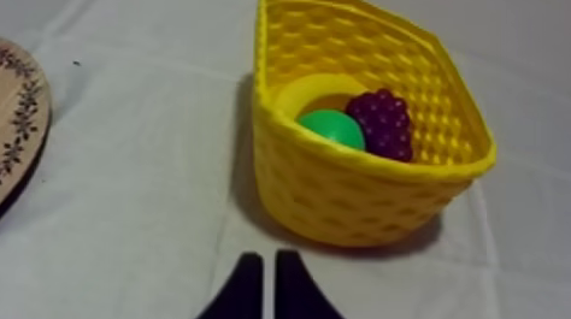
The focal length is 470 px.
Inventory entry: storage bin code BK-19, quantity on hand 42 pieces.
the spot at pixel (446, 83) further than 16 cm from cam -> Yes
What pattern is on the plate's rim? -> Dark leafy vine pattern
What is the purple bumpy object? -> It looks like a toy bunch of grapes.
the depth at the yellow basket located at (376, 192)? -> Around 27.9 cm
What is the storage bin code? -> The storage bin code is BK-19.
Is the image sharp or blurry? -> Somewhat blurry
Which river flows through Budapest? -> The Danube flows through Budapest.
